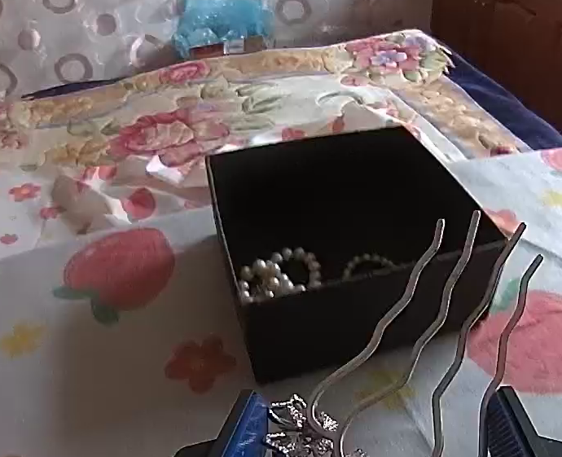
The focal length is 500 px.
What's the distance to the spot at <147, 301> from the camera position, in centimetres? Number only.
28.3
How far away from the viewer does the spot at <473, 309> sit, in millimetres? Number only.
238
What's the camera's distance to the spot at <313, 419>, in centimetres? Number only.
12.0
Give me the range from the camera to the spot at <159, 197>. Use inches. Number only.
33.5
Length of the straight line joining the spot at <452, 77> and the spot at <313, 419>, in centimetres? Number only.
129.9
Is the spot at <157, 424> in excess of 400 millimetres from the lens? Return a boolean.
False
